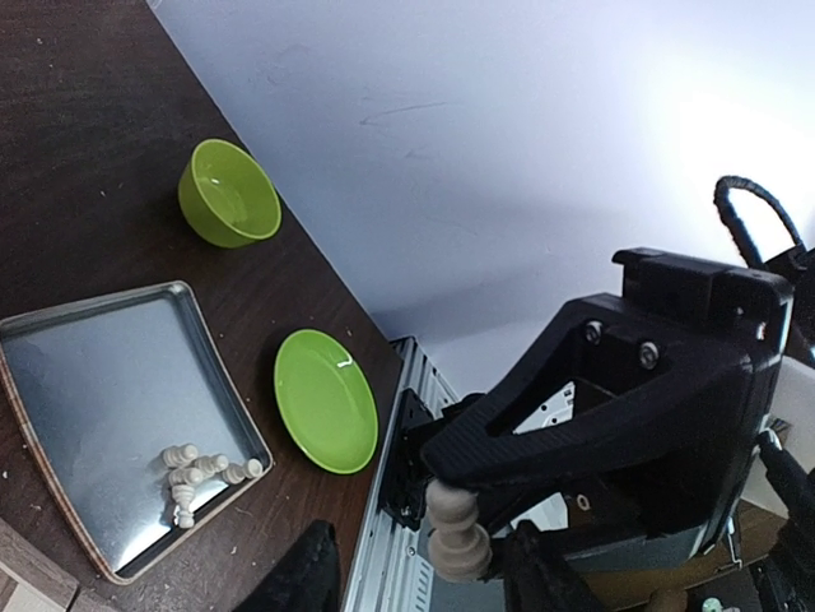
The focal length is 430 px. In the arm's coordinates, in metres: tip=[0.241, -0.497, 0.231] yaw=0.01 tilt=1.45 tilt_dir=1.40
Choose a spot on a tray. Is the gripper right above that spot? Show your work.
Tray: pixel (117, 376)
Going straight down, the gripper lands at: (423, 541)
Gap right in the image ≈ -0.054 m
Gap up in the image ≈ 0.125 m
Image right, in the arm's axes = (cos(yaw), sin(yaw)) = (cos(0.01), sin(0.01)) = (1.000, 0.010)
Image up, in the arm's axes = (-sin(yaw), cos(yaw)) = (-0.010, 1.000)
Move = gap right · image right + gap up · image up = -0.054 · (1.000, 0.010) + 0.125 · (-0.010, 1.000) = (-0.055, 0.124) m
Goal = tip + move = (0.241, -0.497) + (-0.055, 0.124) = (0.186, -0.373) m
Distance to move = √((-0.055)² + 0.124²) = 0.136 m
Lined up (within 0.02 m)? 0.136 ≥ 0.02, so no
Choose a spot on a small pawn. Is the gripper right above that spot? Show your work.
Small pawn: pixel (182, 455)
Going straight down, the gripper lands at: (423, 541)
Gap right in the image ≈ 0.008 m (as if seen from straight overhead; perspective puts the point's pixel left of the landing spot)
Gap up in the image ≈ 0.094 m
Image right, in the arm's axes = (cos(yaw), sin(yaw)) = (cos(0.01), sin(0.01)) = (1.000, 0.010)
Image up, in the arm's axes = (-sin(yaw), cos(yaw)) = (-0.010, 1.000)
Move = gap right · image right + gap up · image up = 0.008 · (1.000, 0.010) + 0.094 · (-0.010, 1.000) = (0.007, 0.094) m
Goal = tip + move = (0.241, -0.497) + (0.007, 0.094) = (0.248, -0.403) m
Distance to move = √(0.007² + 0.094²) = 0.094 m
Lined up (within 0.02 m)? 0.094 ≥ 0.02, so no
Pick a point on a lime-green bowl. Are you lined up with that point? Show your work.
Lime-green bowl: pixel (227, 196)
Going straight down, the gripper lands at: (423, 541)
Gap right in the image ≈ -0.079 m
Gap up in the image ≈ 0.351 m
Image right, in the arm's axes = (cos(yaw), sin(yaw)) = (cos(0.01), sin(0.01)) = (1.000, 0.010)
Image up, in the arm's axes = (-sin(yaw), cos(yaw)) = (-0.010, 1.000)
Move = gap right · image right + gap up · image up = -0.079 · (1.000, 0.010) + 0.351 · (-0.010, 1.000) = (-0.083, 0.350) m
Goal = tip + move = (0.241, -0.497) + (-0.083, 0.350) = (0.158, -0.147) m
Distance to move = √((-0.083)² + 0.350²) = 0.360 m
Lined up (within 0.02 m)? 0.360 ≥ 0.02, so no
